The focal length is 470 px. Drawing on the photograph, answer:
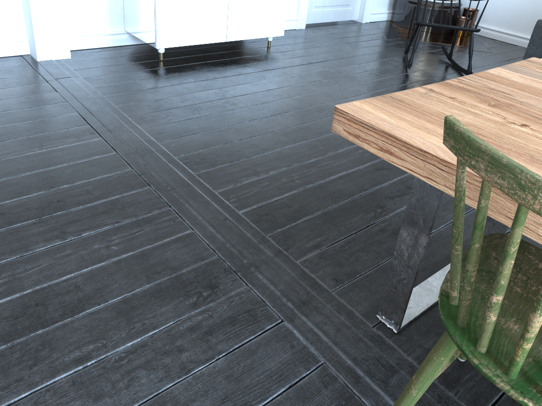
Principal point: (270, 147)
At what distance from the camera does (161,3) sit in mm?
3211

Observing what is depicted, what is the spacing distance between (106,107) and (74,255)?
1257mm

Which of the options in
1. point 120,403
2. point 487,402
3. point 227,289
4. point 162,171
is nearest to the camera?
point 120,403

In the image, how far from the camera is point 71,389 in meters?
1.14

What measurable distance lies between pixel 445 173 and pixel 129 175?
1.51 m

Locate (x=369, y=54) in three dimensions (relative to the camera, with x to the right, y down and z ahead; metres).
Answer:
(0.89, -0.84, 4.22)

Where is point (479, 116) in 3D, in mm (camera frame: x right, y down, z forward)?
(480, -71, 1070)

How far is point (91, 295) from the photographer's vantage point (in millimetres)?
1406

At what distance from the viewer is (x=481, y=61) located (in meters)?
4.40

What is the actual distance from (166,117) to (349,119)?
69.7 inches

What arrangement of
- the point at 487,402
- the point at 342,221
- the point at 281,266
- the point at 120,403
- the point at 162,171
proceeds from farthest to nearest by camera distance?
the point at 162,171
the point at 342,221
the point at 281,266
the point at 487,402
the point at 120,403

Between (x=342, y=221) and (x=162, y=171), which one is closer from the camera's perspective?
(x=342, y=221)

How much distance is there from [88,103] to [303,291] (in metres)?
1.77

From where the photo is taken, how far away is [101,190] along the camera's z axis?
75.1 inches

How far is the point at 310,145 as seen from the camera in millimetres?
2462

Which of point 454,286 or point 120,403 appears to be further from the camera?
point 120,403

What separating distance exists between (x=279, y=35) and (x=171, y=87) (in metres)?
1.36

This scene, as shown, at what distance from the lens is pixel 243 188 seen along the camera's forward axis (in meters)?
2.02

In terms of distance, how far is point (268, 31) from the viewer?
12.8 ft

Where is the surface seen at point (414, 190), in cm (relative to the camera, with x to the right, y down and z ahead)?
(38, 11, 123)

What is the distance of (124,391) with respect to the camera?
115 centimetres

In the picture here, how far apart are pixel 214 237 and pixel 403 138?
987mm

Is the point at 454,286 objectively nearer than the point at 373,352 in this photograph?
Yes
